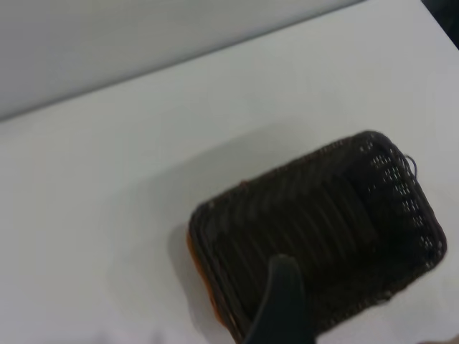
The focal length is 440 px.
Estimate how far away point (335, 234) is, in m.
0.637
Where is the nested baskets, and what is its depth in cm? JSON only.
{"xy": [323, 229], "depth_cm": 63.6}
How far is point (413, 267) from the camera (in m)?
0.568
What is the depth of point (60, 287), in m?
0.584
